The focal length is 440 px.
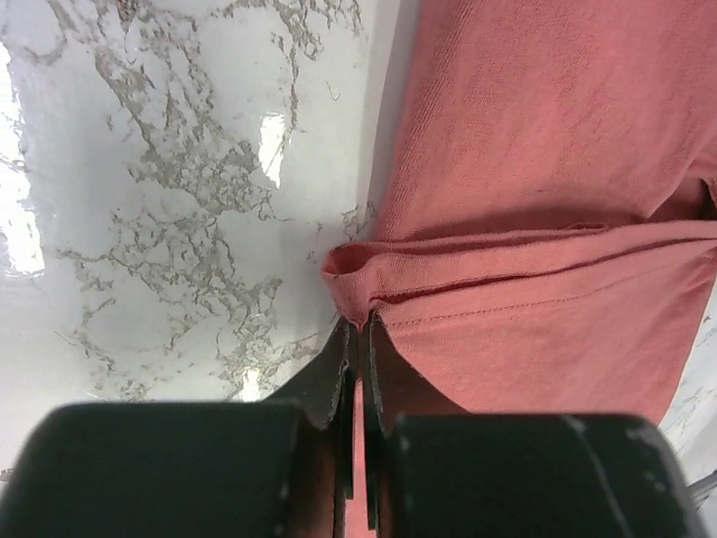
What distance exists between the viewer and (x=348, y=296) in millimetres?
139

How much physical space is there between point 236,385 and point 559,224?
5.26 inches

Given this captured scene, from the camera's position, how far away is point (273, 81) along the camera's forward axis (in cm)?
10.7

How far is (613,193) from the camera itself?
169 millimetres

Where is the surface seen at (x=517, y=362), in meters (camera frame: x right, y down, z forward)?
(0.068, 0.041, 0.197)

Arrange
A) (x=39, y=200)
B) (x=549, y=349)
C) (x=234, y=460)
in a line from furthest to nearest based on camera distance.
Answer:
1. (x=549, y=349)
2. (x=39, y=200)
3. (x=234, y=460)

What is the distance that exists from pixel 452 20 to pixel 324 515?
0.11m

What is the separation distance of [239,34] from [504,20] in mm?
70

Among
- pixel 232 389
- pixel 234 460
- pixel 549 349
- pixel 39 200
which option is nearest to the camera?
pixel 234 460

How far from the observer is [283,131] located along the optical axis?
0.11 meters

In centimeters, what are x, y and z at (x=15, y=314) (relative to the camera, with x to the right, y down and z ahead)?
(-8.7, 1.1, 10.7)

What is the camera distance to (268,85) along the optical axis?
4.21 inches

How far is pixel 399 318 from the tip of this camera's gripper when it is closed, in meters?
0.01

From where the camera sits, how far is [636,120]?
15.2cm

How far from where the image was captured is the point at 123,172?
10.2 cm

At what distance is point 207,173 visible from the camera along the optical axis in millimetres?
111

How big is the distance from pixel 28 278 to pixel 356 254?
8.6 cm

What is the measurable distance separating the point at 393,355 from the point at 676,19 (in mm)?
139

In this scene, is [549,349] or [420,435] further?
[549,349]

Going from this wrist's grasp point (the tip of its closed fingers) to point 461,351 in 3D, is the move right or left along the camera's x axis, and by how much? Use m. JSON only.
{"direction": "right", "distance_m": 0.041}

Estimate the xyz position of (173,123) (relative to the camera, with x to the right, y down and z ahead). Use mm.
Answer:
(-45, -34, 102)

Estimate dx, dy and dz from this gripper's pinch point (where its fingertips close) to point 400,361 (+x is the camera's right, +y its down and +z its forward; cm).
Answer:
(1.0, 0.2, -4.8)

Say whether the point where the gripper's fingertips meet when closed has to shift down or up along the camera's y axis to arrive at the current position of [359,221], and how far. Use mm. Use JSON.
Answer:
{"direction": "up", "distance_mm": 34}

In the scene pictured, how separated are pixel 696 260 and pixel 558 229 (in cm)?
11.6

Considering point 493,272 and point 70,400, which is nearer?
point 70,400

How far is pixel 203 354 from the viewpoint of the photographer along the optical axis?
5.42 inches
